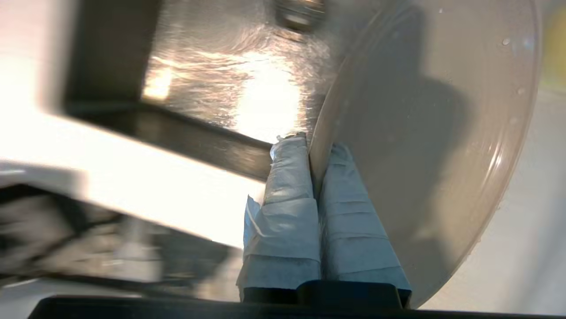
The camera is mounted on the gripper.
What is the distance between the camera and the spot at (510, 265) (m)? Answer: About 0.351 m from the camera.
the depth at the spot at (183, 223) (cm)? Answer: It's about 40.4 cm away.
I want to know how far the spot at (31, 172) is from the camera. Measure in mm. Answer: I'd say 392 mm.
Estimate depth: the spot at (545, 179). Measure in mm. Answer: The depth is 346 mm.
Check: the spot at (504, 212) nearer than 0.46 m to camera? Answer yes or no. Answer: Yes
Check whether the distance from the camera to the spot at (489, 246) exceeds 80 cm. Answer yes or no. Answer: No
